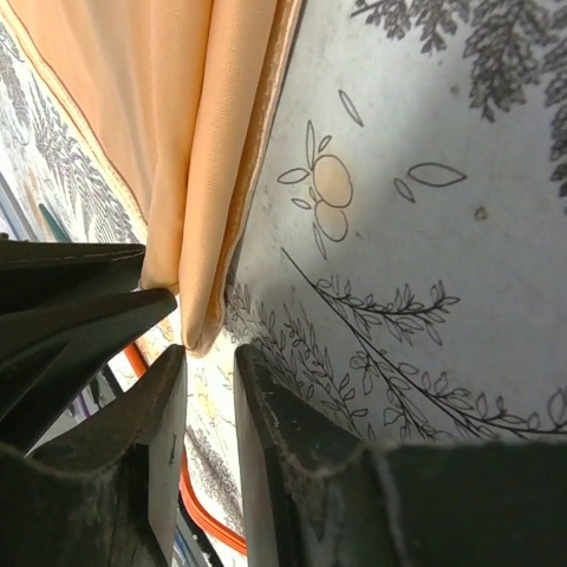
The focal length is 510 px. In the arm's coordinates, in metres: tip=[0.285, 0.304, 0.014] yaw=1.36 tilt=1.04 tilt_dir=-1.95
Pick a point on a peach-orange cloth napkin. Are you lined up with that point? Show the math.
Peach-orange cloth napkin: at (161, 70)
Where the gripper would land if lowered vertically: (238, 339)
Error right in the image ≈ -0.022 m
Error up in the image ≈ 0.073 m
Image right, in the arm's axes = (cos(yaw), sin(yaw)) = (cos(1.36), sin(1.36)) = (0.209, 0.978)
Image up, in the arm's axes = (-sin(yaw), cos(yaw)) = (-0.978, 0.209)
Move = error right × image right + error up × image up = -0.022 × (0.209, 0.978) + 0.073 × (-0.978, 0.209) = (-0.076, -0.006) m
New position = tip + move = (0.285, 0.304) + (-0.076, -0.006) = (0.209, 0.298) m
Length of the move = √((-0.076)² + (-0.006)²) = 0.076 m
Lined up (within 0.02 m)? 0.076 ≥ 0.02, so no
